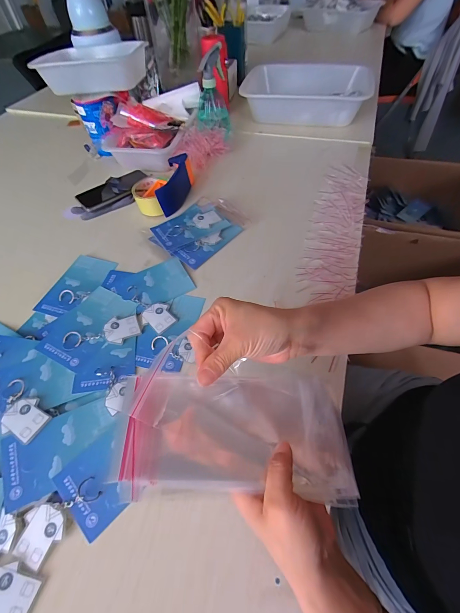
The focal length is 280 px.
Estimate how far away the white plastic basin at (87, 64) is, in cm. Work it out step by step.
Opposite edges: (28, 67), (146, 55)
True size ≈ 28.5 cm
Apparent size = √((146 − 28)² + (67 − 55)²) = 119 px
Depth = focal length × true size ÷ apparent size = 280 × 28.5 ÷ 119 = 67.1 cm
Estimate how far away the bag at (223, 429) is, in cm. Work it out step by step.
Opposite edges: (116, 467), (352, 467)
True size ≈ 21.3 cm
Apparent size = 352 − 116 = 236 px
Depth = focal length × true size ÷ apparent size = 280 × 21.3 ÷ 236 = 25.3 cm
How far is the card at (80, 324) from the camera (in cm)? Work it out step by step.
Opposite edges: (39, 342), (135, 342)
True size ≈ 14.6 cm
Apparent size = 135 − 39 = 96 px
Depth = focal length × true size ÷ apparent size = 280 × 14.6 ÷ 96 = 42.6 cm
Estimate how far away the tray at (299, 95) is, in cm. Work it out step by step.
Opposite edges: (239, 91), (372, 96)
True size ≈ 37.8 cm
Apparent size = √((372 − 239)² + (96 − 91)²) = 133 px
Depth = focal length × true size ÷ apparent size = 280 × 37.8 ÷ 133 = 79.6 cm
